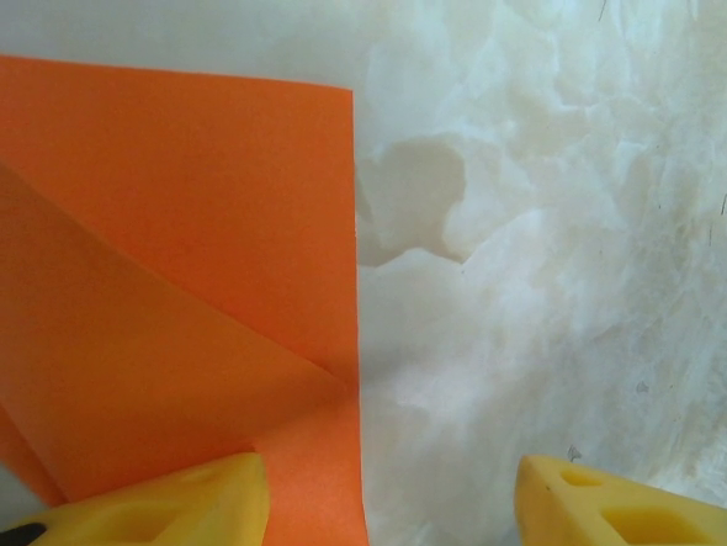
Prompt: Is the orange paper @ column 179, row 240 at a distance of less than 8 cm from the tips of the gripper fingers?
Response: Yes

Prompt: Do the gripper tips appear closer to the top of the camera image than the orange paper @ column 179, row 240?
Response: No

